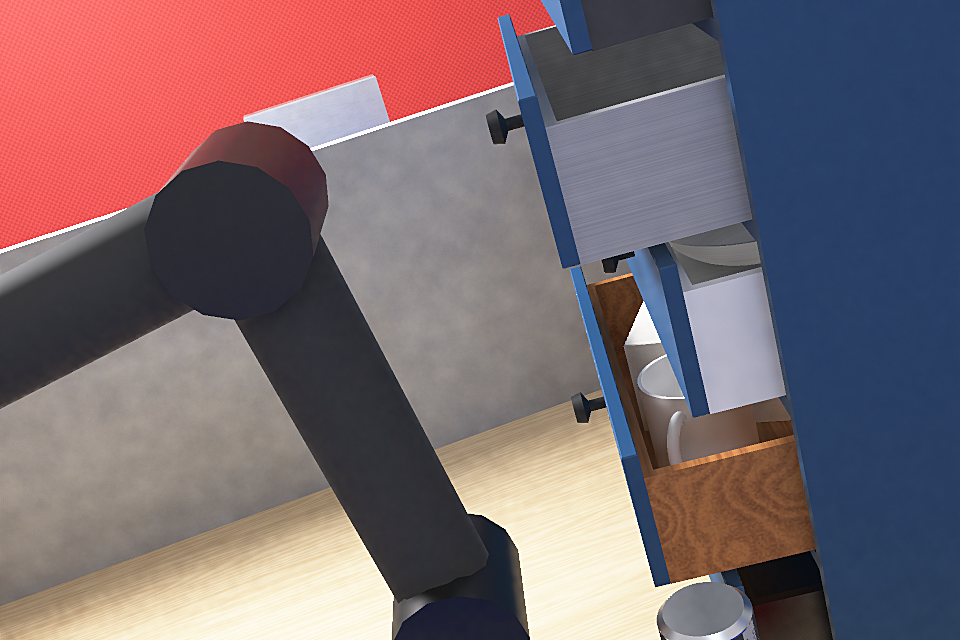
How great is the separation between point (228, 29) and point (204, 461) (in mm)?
2462

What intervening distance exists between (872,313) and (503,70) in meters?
3.174

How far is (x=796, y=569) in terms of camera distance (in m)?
0.978

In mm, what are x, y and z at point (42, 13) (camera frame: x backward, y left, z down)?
(-3348, 1335, -935)

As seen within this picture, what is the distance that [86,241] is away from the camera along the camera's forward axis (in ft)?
2.087

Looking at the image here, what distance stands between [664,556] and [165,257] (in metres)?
0.417

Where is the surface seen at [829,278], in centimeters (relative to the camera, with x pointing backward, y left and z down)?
(-69.2, -22.1, -2.6)

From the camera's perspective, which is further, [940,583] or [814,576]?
[814,576]

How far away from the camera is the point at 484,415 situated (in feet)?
4.596

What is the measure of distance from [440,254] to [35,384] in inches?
27.75

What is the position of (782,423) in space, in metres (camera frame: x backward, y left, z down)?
(-0.957, -0.264, 0.090)

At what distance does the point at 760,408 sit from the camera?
960 millimetres

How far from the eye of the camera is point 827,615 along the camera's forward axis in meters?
0.821

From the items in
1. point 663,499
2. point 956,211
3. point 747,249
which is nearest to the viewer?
point 956,211

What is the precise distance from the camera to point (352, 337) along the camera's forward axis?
26.07 inches

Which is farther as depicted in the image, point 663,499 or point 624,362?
point 624,362

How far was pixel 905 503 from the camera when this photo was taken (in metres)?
0.758

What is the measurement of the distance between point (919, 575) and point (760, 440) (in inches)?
7.59

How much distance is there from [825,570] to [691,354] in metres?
0.191

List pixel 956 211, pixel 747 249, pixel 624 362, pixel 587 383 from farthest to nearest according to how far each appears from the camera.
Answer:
pixel 587 383
pixel 624 362
pixel 747 249
pixel 956 211

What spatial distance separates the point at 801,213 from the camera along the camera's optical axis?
26.60 inches

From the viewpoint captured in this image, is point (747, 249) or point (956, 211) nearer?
point (956, 211)

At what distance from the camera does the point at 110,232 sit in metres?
0.632
